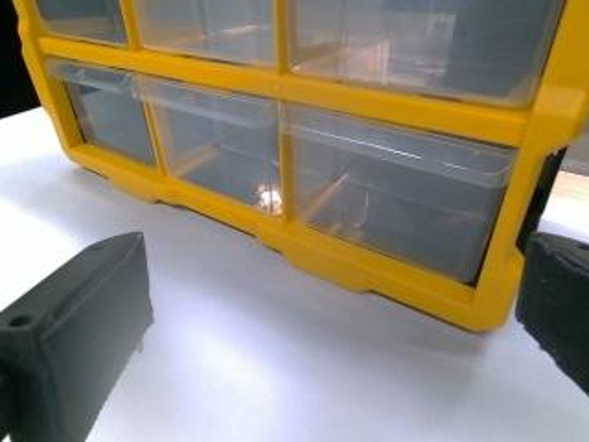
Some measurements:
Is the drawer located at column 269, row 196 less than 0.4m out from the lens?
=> Yes
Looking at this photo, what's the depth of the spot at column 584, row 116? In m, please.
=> About 0.138m.
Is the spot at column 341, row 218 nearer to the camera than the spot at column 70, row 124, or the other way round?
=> The spot at column 341, row 218, it seems.
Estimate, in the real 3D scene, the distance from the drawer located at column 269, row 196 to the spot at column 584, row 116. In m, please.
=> I get 0.173m.
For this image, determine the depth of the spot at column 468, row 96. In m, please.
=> Maybe 0.166m.
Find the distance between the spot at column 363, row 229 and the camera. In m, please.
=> Approximately 0.234m.
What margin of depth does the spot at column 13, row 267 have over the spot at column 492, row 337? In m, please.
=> Around 0.058m, I think.
